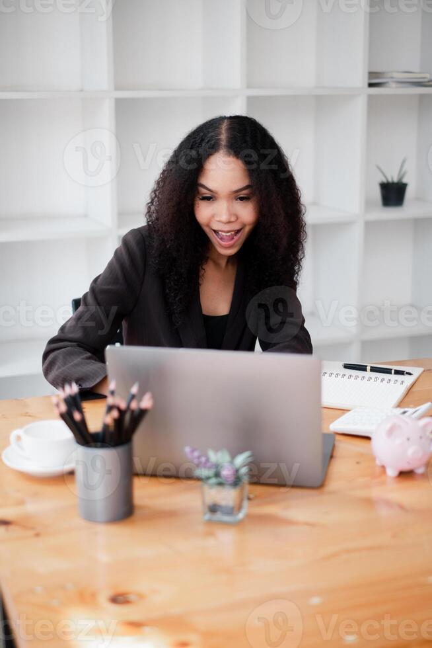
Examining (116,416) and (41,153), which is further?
(41,153)

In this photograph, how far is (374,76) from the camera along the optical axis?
3.23 metres

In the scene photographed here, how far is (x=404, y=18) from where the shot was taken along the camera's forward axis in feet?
11.5

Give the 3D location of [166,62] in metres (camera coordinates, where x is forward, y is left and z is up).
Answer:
(3.15, 0.20, 1.05)

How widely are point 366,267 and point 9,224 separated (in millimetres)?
1668

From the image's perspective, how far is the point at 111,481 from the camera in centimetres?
121

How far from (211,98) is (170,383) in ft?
6.95

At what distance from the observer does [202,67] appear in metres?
3.19

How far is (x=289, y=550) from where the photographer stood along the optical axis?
114 centimetres

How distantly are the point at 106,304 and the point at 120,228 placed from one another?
0.95 metres

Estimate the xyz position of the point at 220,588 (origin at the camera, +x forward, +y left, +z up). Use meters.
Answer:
(1.04, -0.01, -0.35)

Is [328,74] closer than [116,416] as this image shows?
No

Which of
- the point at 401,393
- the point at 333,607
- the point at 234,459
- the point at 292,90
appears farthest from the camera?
the point at 292,90

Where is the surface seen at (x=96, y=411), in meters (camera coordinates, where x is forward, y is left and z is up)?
(1.68, 0.26, -0.19)

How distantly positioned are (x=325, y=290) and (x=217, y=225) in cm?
162

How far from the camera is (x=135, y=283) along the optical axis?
2.09 meters

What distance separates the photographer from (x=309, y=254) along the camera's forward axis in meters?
3.56

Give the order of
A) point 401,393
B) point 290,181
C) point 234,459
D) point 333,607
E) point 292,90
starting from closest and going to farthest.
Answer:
1. point 333,607
2. point 234,459
3. point 401,393
4. point 290,181
5. point 292,90

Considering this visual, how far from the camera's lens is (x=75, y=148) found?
309cm

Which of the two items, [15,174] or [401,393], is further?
[15,174]

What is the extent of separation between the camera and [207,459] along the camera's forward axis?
123 cm

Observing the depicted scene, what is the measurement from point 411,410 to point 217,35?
2.01m

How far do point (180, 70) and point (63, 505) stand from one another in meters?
2.31
